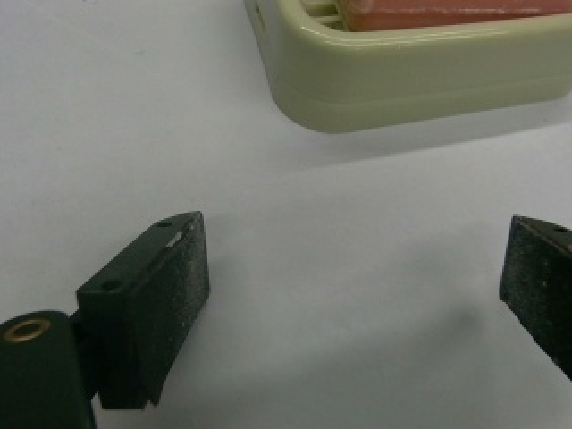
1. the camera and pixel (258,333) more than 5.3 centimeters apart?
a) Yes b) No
a
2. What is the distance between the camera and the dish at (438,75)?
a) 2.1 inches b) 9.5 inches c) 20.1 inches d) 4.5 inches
d
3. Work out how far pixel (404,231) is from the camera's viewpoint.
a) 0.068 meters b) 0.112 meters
b
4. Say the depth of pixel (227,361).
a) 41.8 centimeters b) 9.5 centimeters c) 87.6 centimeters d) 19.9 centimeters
b
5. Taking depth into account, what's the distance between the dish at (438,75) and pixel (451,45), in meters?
0.010 meters.
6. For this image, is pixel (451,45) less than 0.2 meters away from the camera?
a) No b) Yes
b
